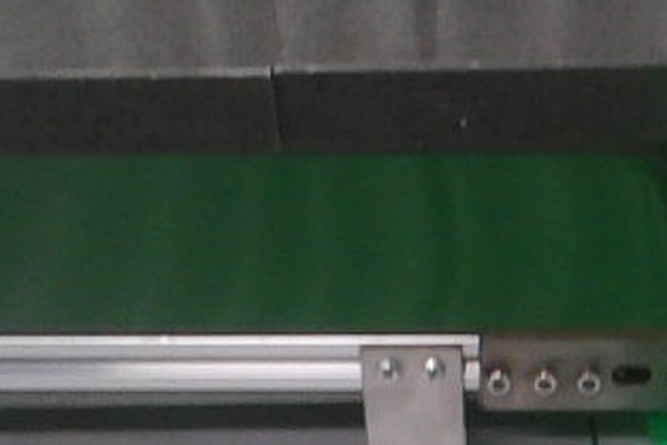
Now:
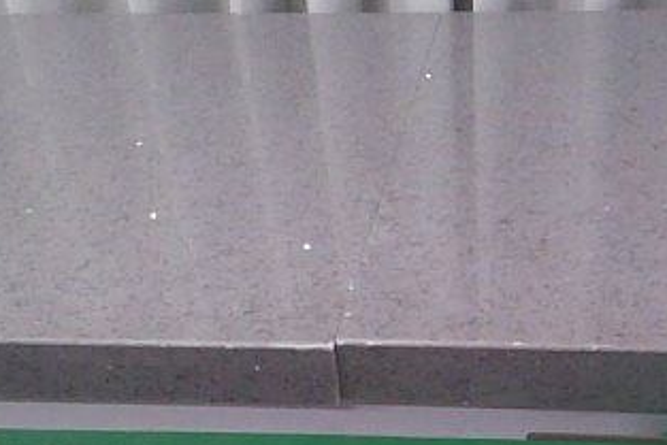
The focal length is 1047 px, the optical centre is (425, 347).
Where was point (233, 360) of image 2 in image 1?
[159, 95]
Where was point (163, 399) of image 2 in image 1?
[82, 148]
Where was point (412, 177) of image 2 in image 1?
out of view
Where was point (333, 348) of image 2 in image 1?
[270, 75]
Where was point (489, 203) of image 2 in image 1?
out of view
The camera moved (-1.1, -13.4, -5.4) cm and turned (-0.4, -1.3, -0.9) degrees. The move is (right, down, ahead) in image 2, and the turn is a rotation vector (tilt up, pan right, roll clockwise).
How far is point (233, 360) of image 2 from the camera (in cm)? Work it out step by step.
Same point in image 1: (159, 95)
Lens distortion: small
Corrected for the turn = (159, 95) rotated by (0.4, 1.3, 0.9) degrees = (188, 85)
Parallax in y = 85 - 360 = -275 px
Pixels from centre = 85 - 347 = -262 px
Depth = (focal length × move down - pixels from centre × move ahead) / parallax = (1047 × (-13.4) - (-262) × (-5.4)) / (-275) = (-14029.8 - 1414.8) / (-275) = -15444.6 / (-275) = 56.2 cm
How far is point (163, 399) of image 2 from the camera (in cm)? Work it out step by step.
Same point in image 1: (82, 148)
Lens distortion: small
Corrected for the turn = (82, 148) rotated by (0.4, 1.3, 0.9) degrees = (111, 137)
Parallax in y = 137 - 399 = -262 px
Pixels from centre = 137 - 347 = -210 px
Depth = (focal length × move down - pixels from centre × move ahead) / parallax = (1047 × (-13.4) - (-210) × (-5.4)) / (-262) = (-14029.8 - 1134) / (-262) = -15163.8 / (-262) = 57.9 cm
